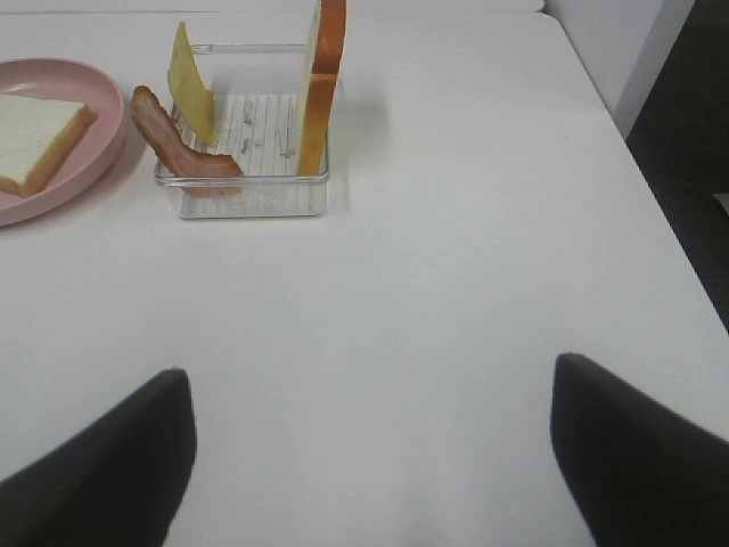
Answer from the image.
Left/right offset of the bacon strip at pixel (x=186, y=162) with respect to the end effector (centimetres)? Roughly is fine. 13 to the left
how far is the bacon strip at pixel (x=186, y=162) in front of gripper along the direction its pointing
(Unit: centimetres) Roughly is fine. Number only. 34
